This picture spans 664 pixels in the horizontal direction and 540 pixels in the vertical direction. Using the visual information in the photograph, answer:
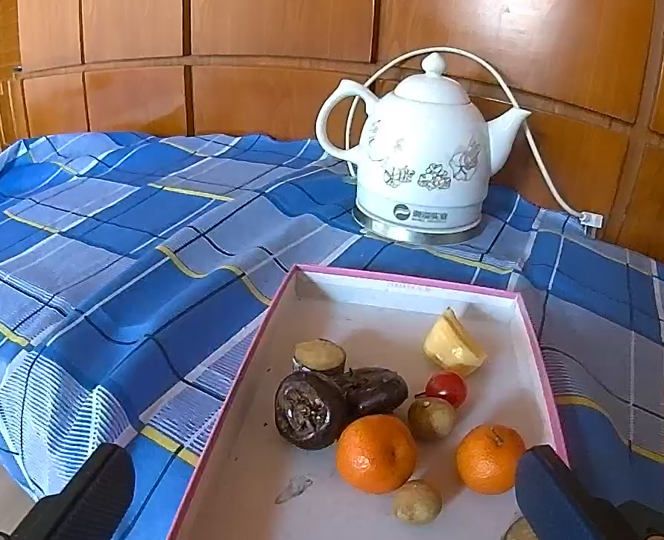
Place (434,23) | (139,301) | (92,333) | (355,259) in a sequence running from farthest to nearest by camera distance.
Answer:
1. (434,23)
2. (355,259)
3. (139,301)
4. (92,333)

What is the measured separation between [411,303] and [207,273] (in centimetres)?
18.8

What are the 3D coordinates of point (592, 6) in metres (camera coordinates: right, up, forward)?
(0.333, 0.347, 0.448)

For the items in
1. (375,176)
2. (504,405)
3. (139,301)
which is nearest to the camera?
(504,405)

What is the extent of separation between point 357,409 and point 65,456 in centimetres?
18.7

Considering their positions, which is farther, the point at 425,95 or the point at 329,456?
the point at 425,95

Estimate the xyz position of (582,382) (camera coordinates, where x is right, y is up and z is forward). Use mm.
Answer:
(179, -76, 284)

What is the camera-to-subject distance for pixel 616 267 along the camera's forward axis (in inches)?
18.82

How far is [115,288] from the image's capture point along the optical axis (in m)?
0.364

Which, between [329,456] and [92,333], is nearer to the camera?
[329,456]

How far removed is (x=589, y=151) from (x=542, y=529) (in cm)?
58.8

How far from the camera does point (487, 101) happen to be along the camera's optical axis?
1.911 ft

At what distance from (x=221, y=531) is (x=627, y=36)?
2.170 ft

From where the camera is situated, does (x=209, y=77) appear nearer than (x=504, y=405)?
No

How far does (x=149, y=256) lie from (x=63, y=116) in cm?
94.9

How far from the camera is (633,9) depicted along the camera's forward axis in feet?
1.377

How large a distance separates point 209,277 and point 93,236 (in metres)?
0.215

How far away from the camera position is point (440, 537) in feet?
0.655

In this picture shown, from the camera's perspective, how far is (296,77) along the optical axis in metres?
0.709

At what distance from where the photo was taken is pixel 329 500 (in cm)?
21.9

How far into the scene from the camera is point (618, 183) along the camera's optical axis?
0.534 m

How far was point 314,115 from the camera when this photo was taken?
72.7 centimetres

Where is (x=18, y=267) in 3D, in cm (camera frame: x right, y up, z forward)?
(-34.4, 1.1, 42.0)
